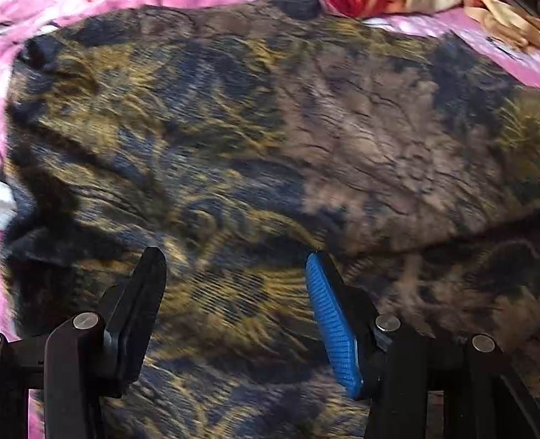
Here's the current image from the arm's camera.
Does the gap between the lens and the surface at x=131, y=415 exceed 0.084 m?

yep

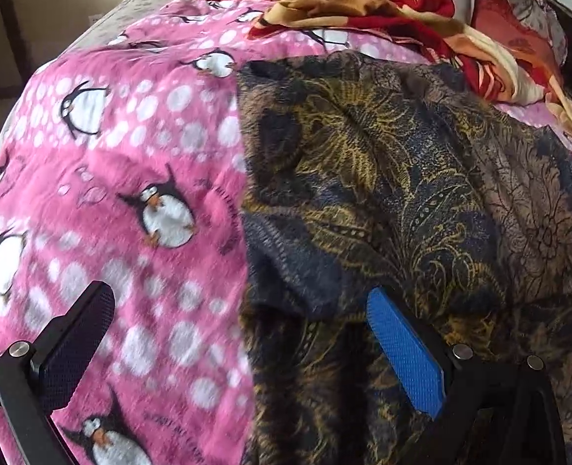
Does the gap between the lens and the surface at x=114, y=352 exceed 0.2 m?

nope

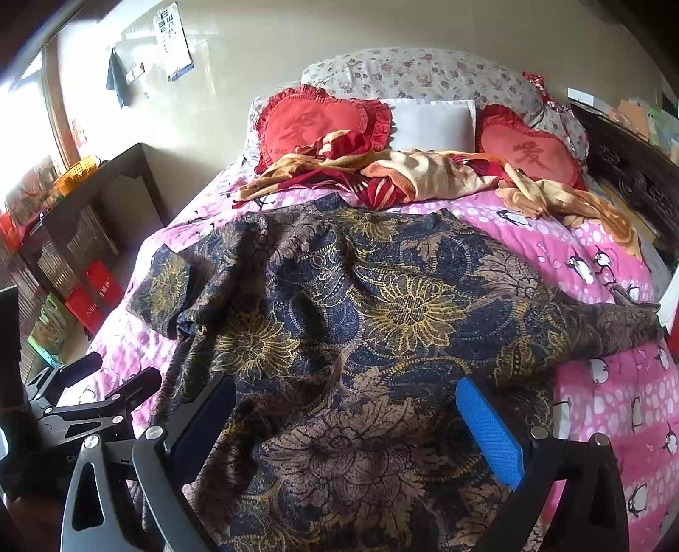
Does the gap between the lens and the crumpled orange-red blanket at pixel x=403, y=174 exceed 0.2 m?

yep

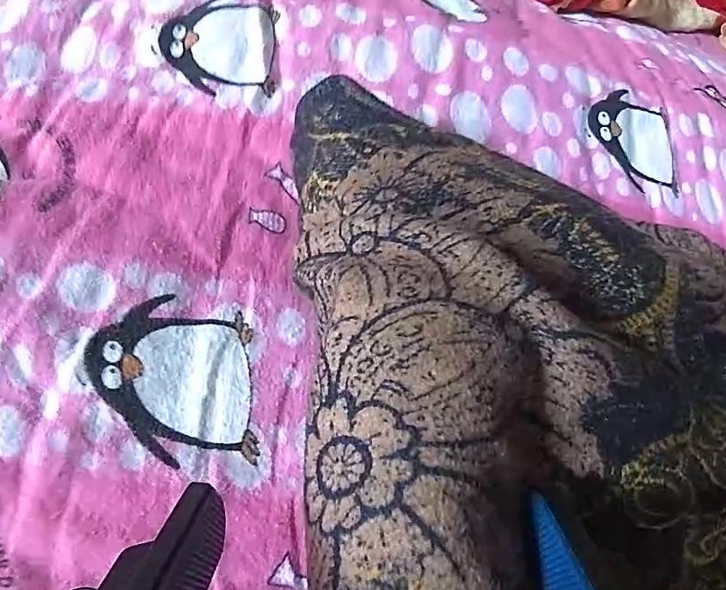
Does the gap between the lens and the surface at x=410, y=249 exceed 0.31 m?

nope

